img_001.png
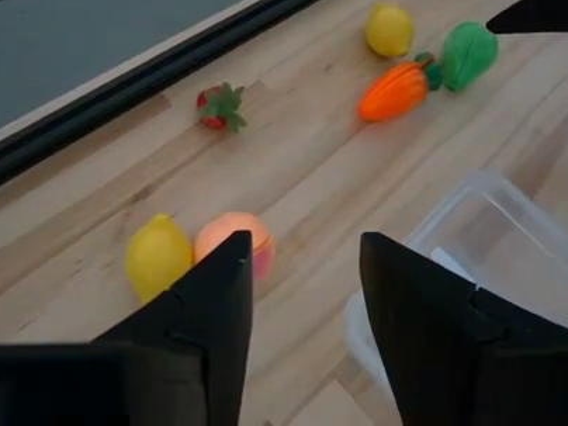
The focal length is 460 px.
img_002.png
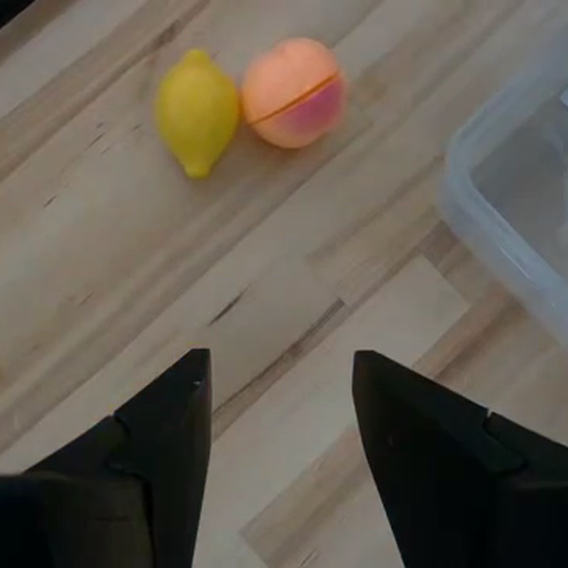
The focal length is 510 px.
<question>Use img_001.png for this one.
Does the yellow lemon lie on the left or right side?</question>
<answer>Left.</answer>
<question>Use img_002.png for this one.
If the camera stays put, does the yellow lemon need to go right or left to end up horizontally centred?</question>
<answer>Right.</answer>
